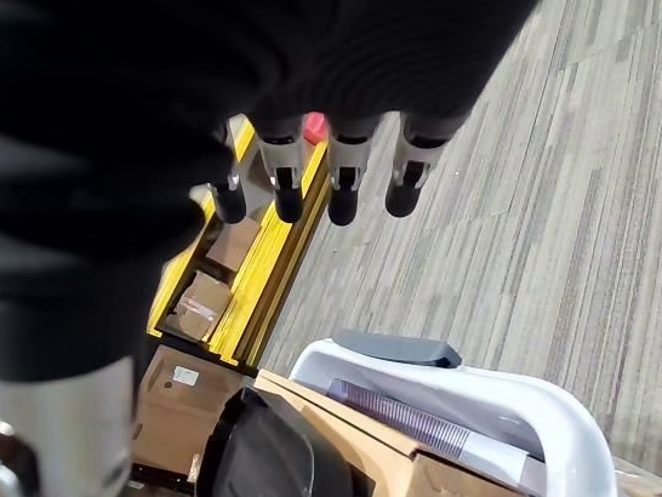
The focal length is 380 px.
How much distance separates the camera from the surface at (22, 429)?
Close to 0.063 m.
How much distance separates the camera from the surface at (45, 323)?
Close to 0.058 m.
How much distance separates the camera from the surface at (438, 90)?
Close to 0.100 m.
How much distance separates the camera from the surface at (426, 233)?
Close to 1.275 m.
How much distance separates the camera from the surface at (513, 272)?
Close to 0.921 m.
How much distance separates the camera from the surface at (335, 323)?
Close to 1.471 m.
